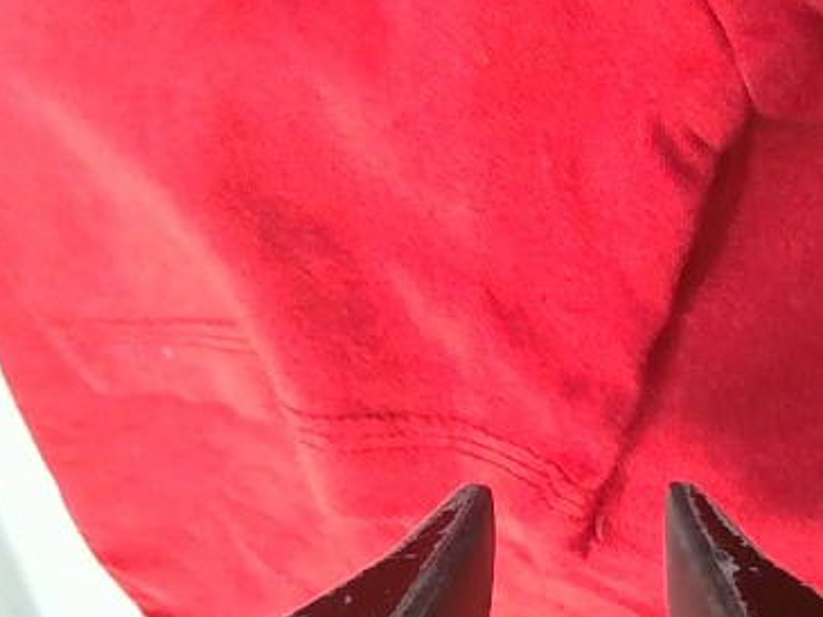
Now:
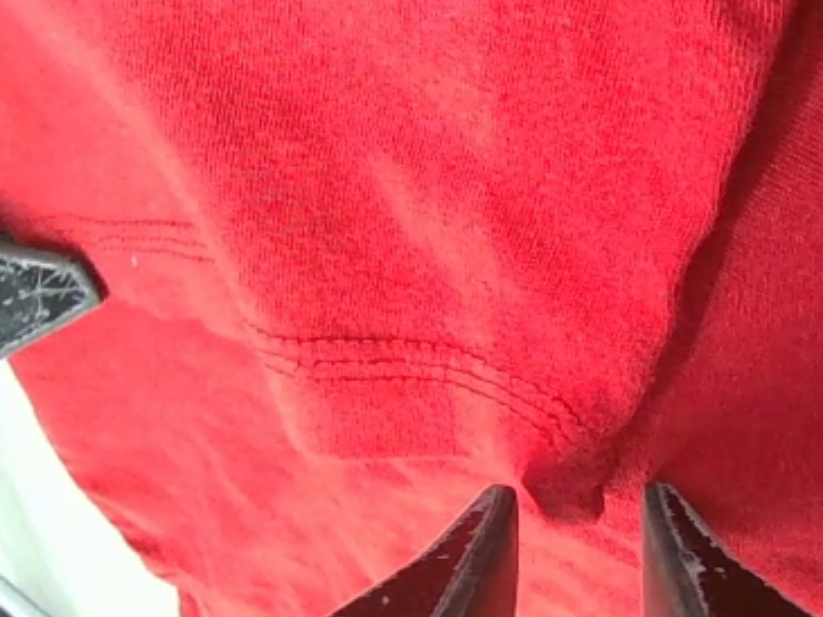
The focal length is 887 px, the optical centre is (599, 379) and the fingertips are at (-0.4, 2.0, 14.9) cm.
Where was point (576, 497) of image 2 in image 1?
[566, 543]
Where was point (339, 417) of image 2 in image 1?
[361, 483]
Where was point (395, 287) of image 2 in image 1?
[409, 371]
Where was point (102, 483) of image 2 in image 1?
[121, 559]
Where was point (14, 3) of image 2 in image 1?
[84, 148]
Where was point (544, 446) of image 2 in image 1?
[538, 501]
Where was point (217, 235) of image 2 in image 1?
[261, 333]
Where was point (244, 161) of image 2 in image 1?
[285, 273]
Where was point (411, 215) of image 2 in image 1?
[422, 312]
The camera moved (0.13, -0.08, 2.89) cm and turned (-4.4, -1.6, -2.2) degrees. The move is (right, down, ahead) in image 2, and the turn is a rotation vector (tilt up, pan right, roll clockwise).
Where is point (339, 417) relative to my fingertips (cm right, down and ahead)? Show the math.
Same point in image 1: (361, 483)
Lens distortion: small
Corrected for the turn = (361, 483) rotated by (4.4, 1.6, 2.2) degrees = (386, 405)
Shift in x = 386 - 339 = 47 px
Pixels from centre = 386 - 599 = -213 px
Depth = (focal length * move right - pixels from centre * move ahead) / shift = (887 * 0.13 - (-213) * 2.89) / 47 = (115.31 - (-615.57)) / 47 = 730.88 / 47 = 15.6 cm
Right of the camera = (x - centre x) * depth / focal length = (339 - 599) * 15.6 / 887 = -4.6 cm
Down from the camera = (y - centre y) * depth / focal length = (417 - 379) * 15.6 / 887 = 0.7 cm
Offset = (right, down, depth) - fingertips = (-4.6, 0.7, 15.6) - (-0.4, 2.0, 14.9) = (-4.2, -1.3, 0.7) cm
Between the fingers? maybe
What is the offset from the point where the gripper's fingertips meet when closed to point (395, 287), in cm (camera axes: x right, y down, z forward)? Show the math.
Same point in image 1: (409, 371)
Lens distortion: small
Corrected for the turn = (409, 371) rotated by (4.4, 1.6, 2.2) degrees = (436, 296)
Shift in x = 436 - 395 = 41 px
Pixels from centre = 436 - 599 = -163 px
Depth = (focal length * move right - pixels from centre * move ahead) / shift = (887 * 0.13 - (-163) * 2.89) / 41 = (115.31 - (-471.07)) / 41 = 586.38 / 41 = 14.3 cm
Right of the camera = (x - centre x) * depth / focal length = (395 - 599) * 14.3 / 887 = -3.3 cm
Down from the camera = (y - centre y) * depth / focal length = (287 - 379) * 14.3 / 887 = -1.5 cm
Offset = (right, down, depth) - fingertips = (-3.3, -1.5, 14.3) - (-0.4, 2.0, 14.9) = (-2.9, -3.5, -0.6) cm
Between the fingers? no
